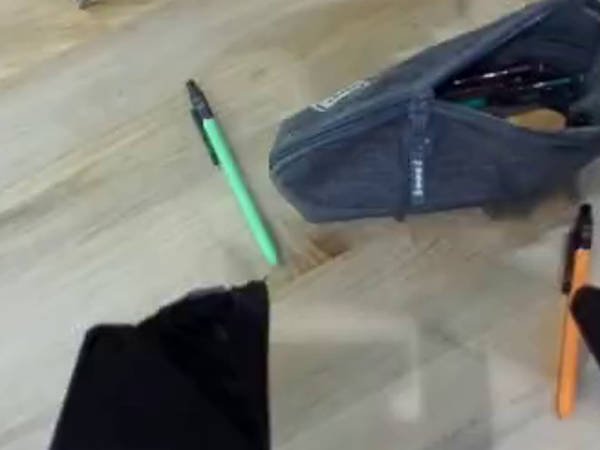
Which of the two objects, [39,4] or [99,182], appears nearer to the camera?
[99,182]

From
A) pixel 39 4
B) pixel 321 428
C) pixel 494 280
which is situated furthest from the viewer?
pixel 39 4

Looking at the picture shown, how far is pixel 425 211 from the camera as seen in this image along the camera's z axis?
1.515 feet

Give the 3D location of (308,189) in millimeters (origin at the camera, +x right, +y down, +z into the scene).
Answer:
(5, -23, 433)

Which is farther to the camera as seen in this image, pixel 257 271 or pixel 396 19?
pixel 396 19

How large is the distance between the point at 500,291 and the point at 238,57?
0.250 meters

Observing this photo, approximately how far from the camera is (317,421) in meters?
0.431

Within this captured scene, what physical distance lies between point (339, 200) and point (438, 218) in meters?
0.077

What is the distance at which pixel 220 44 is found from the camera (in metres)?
0.495

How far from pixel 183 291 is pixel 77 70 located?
183 millimetres

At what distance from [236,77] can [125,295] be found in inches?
6.94

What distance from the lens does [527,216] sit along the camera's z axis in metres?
0.473

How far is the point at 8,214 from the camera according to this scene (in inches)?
17.91

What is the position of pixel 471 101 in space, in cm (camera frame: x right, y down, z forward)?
(11.4, -8.3, 45.6)

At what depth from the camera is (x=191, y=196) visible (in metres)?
0.465

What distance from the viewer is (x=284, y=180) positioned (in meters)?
0.427

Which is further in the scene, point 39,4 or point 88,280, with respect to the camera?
point 39,4

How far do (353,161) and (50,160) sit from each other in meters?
0.216

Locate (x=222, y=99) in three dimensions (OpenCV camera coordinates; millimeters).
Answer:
(-57, -90, 484)

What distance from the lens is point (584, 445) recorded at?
1.430ft

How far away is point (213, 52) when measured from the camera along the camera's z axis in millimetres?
493

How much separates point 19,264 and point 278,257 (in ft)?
0.583

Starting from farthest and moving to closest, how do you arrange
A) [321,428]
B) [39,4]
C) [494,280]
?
[39,4]
[494,280]
[321,428]
